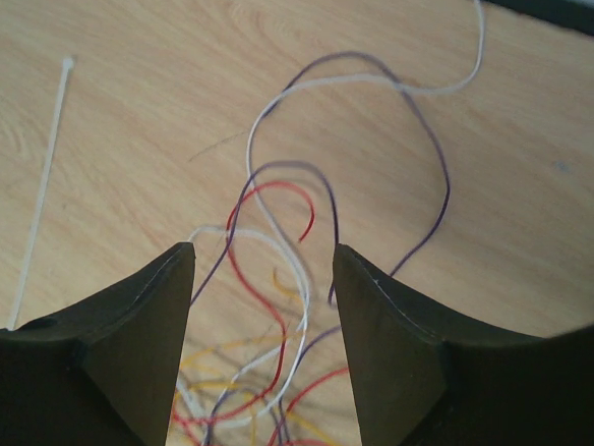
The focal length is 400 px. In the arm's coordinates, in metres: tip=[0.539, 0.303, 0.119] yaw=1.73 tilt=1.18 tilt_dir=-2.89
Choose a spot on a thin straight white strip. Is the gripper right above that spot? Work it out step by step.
Thin straight white strip: at (67, 64)
Where the gripper would land: (305, 281)
Error right in the image ~ -0.186 m
Error up in the image ~ 0.176 m
Image right, in the arm's axes = (cos(yaw), sin(yaw)) = (cos(1.73), sin(1.73)) = (-0.159, 0.987)
Image up, in the arm's axes = (-sin(yaw), cos(yaw)) = (-0.987, -0.159)
Move = error right * image right + error up * image up = -0.186 * (-0.159, 0.987) + 0.176 * (-0.987, -0.159) = (-0.144, -0.212) m
Goal = tip + move = (0.539, 0.303) + (-0.144, -0.212) = (0.395, 0.091) m
Distance to move = sqrt((-0.144)**2 + (-0.212)**2) = 0.256 m
Lined up (within 0.02 m)? 0.256 >= 0.02, so no
